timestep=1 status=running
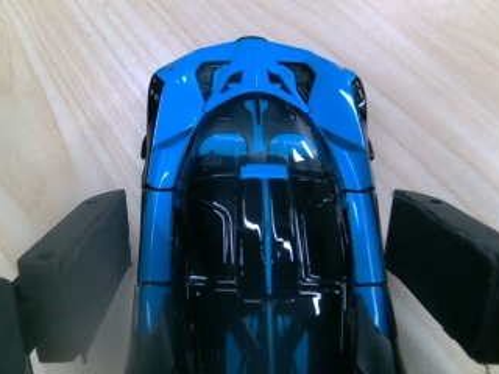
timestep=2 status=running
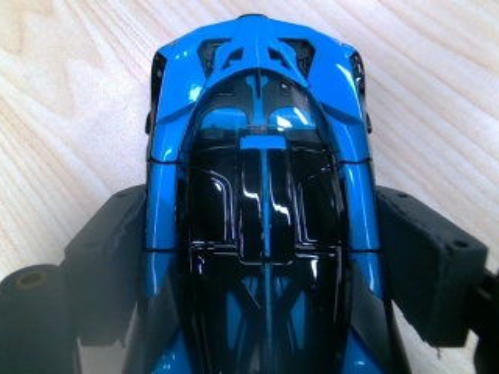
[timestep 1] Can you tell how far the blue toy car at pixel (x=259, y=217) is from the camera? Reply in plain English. That's 2.8 inches.
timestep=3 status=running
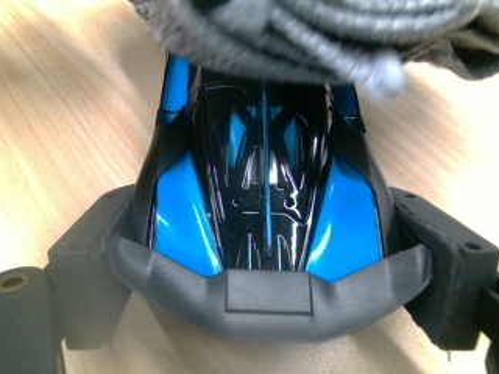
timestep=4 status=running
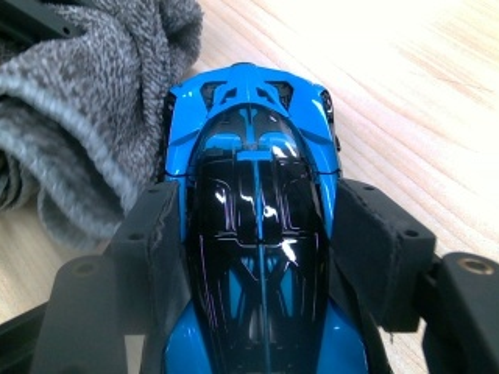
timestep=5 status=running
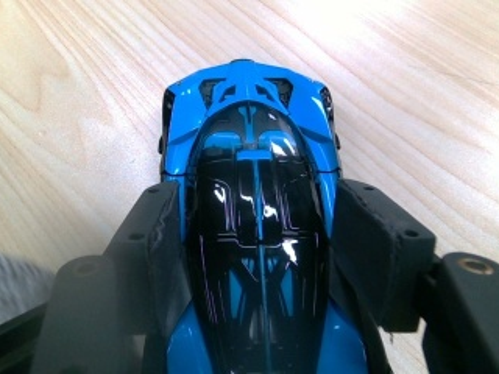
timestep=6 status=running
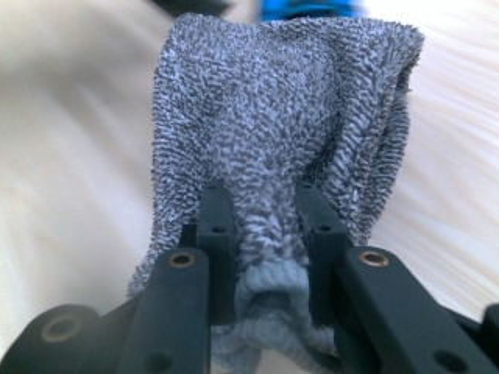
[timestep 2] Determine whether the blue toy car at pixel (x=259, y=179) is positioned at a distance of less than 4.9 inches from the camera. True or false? True.
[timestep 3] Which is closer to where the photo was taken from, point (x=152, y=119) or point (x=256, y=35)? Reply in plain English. point (x=256, y=35)
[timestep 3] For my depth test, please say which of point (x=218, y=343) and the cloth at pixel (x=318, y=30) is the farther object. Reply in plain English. The farther one is point (x=218, y=343).
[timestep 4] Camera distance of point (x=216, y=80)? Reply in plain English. The camera is 5.2 inches from point (x=216, y=80).
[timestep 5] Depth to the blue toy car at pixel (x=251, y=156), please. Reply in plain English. The depth is 3.7 inches.
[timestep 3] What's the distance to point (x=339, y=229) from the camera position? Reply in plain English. Roughly 2.7 inches from the viewpoint.
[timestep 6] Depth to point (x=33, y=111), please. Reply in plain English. Roughly 9.0 inches from the viewpoint.
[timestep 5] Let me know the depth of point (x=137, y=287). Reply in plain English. The camera is 2.5 inches from point (x=137, y=287).
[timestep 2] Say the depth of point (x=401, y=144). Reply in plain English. About 4.9 inches from the camera.
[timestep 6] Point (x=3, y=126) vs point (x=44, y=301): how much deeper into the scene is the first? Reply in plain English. Point (x=3, y=126) is farther by 2.2 inches.
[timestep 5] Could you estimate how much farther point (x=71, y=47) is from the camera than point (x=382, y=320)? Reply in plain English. The gap is 3.9 inches.
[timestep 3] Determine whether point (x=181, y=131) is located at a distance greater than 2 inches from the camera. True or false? True.
